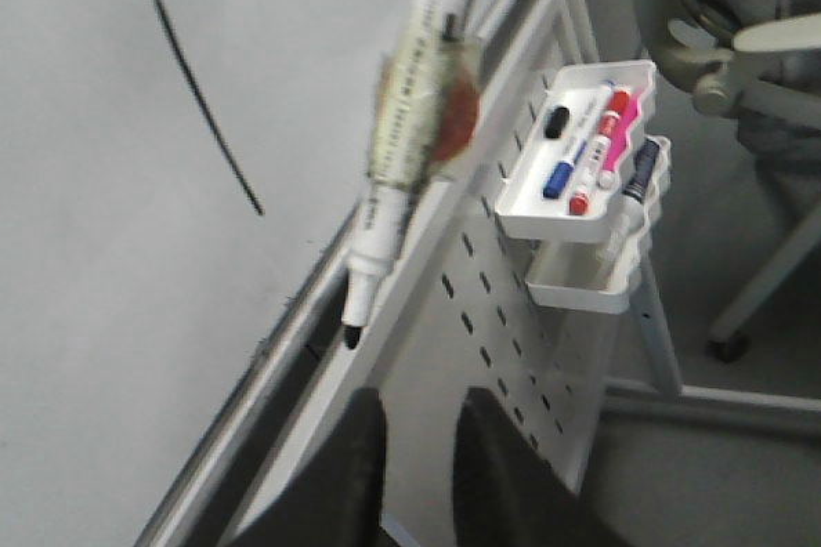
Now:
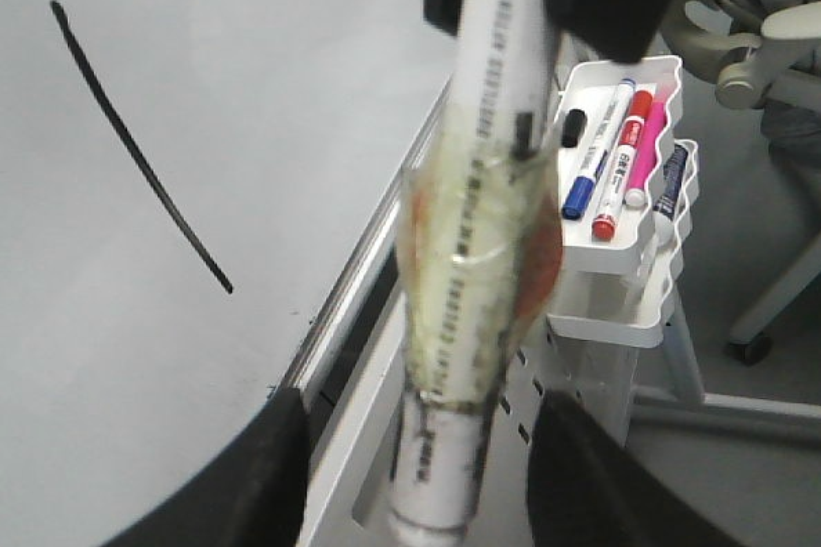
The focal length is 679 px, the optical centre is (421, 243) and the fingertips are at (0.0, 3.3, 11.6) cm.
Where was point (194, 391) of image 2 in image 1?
[231, 288]
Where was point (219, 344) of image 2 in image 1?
[251, 255]
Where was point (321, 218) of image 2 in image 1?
[333, 168]
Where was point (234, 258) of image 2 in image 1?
[265, 190]
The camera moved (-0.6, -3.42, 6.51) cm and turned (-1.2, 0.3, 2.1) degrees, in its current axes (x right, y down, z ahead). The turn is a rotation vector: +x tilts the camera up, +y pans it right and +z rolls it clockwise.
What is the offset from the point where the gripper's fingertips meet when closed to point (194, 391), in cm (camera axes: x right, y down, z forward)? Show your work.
In image 1: (231, 288)
Lens distortion: small
With the camera's turn undone = (231, 288) rotated by (1.2, -0.3, -2.1) degrees = (229, 281)
Disparity in y = 281 - 391 = -110 px
Pixels from centre = 281 - 243 = 38 px
Depth = (focal length * move down - pixels from centre * move ahead) / disparity = (679 * (-3.42) - 38 * 6.51) / (-110) = (-2322.18 - 247.38) / (-110) = -2569.56 / (-110) = 23.4 cm
Right of the camera = (x - centre x) * depth / focal length = (194 - 421) * 23.4 / 679 = -7.8 cm
Down from the camera = (y - centre y) * depth / focal length = (391 - 243) * 23.4 / 679 = 5.1 cm
Offset = (right, down, depth) - fingertips = (-7.8, 5.1, 23.4) - (0.0, 3.3, 11.6) = (-7.8, 1.8, 11.8) cm
Between the fingers? no
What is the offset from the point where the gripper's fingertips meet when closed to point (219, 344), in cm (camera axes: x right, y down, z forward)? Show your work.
In image 1: (251, 255)
Lens distortion: small
With the camera's turn undone = (251, 255) rotated by (1.2, -0.3, -2.1) degrees = (248, 247)
Disparity in y = 247 - 344 = -97 px
Pixels from centre = 247 - 243 = 4 px
Depth = (focal length * move down - pixels from centre * move ahead) / disparity = (679 * (-3.42) - 4 * 6.51) / (-97) = (-2322.18 - 26.04) / (-97) = -2348.22 / (-97) = 24.2 cm
Right of the camera = (x - centre x) * depth / focal length = (219 - 421) * 24.2 / 679 = -7.2 cm
Down from the camera = (y - centre y) * depth / focal length = (344 - 243) * 24.2 / 679 = 3.6 cm
Offset = (right, down, depth) - fingertips = (-7.2, 3.6, 24.2) - (0.0, 3.3, 11.6) = (-7.2, 0.3, 12.6) cm
Between the fingers? no
